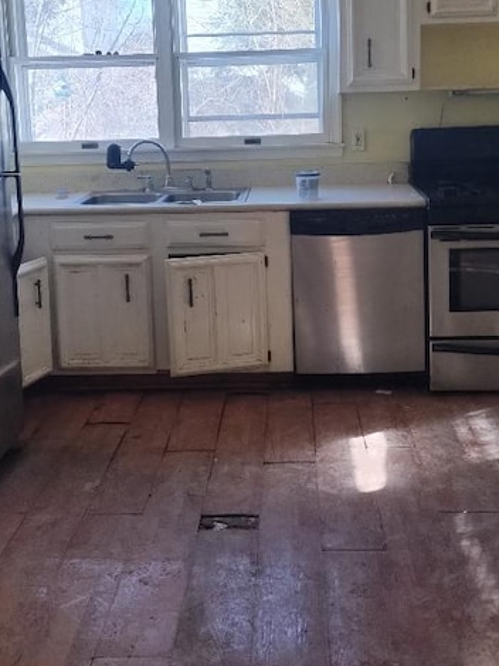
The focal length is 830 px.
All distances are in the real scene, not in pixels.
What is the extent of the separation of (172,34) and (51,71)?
0.69 metres

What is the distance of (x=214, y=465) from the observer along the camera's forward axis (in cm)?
321

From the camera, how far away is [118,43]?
424cm

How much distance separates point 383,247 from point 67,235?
4.80 feet

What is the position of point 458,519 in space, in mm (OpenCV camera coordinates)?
(668, 587, 2743)

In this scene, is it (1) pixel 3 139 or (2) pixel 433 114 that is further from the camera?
(2) pixel 433 114

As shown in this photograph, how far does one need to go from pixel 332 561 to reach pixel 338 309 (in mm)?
1522

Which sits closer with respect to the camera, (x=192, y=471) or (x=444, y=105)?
(x=192, y=471)

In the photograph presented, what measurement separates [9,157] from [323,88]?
1.80 metres

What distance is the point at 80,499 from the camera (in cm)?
295

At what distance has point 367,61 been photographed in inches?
150

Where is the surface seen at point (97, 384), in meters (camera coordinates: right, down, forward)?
(-0.73, 0.24, 4.05)

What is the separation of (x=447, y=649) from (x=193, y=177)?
278cm

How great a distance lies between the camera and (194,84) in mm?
4283

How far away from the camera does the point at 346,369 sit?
12.8 ft

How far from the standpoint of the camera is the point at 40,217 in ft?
12.6

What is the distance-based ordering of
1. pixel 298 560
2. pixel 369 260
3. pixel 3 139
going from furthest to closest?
pixel 369 260
pixel 3 139
pixel 298 560

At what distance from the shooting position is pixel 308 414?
12.1 feet

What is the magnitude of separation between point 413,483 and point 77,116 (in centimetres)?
264

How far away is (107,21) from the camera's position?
4237mm

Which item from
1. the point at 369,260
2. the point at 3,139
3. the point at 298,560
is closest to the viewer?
the point at 298,560

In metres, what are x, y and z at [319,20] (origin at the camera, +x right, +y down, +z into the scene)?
(0.37, -1.63, 4.15)

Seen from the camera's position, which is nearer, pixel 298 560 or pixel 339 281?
pixel 298 560
